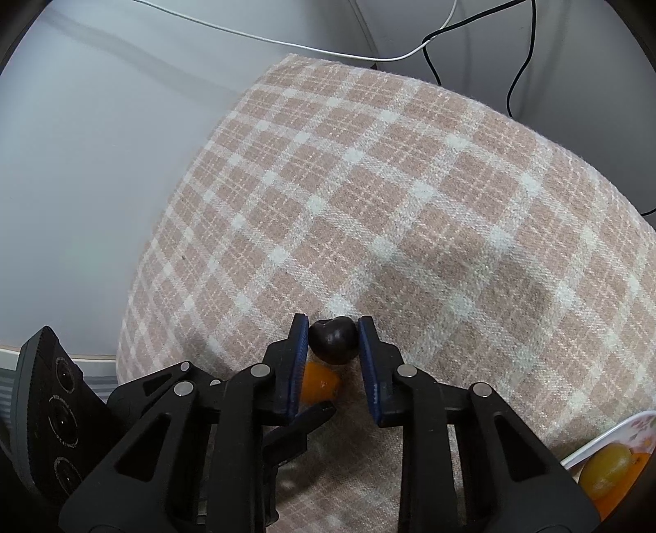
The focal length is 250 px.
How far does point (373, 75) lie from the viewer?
15.1 centimetres

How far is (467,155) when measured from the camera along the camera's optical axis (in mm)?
113

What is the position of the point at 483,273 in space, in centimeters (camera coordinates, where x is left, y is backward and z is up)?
(-7.1, -10.1, -0.7)

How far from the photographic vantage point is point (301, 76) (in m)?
0.182

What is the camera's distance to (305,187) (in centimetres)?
15.2

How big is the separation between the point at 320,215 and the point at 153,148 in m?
0.191

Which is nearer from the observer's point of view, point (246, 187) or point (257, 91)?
point (246, 187)

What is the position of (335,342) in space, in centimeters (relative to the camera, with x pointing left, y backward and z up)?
(-0.3, -11.1, -3.8)

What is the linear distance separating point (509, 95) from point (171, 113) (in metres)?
0.385

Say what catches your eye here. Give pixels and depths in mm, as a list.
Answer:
- orange fruit [320, 383]: 112 mm

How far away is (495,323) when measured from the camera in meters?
0.095

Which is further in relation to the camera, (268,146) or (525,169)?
(268,146)

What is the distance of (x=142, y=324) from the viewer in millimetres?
201

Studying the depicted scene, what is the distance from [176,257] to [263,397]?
0.179 m

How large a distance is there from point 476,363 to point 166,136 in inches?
11.79

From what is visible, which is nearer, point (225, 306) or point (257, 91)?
point (225, 306)

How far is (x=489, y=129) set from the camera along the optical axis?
109 mm

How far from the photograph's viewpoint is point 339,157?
14.7cm
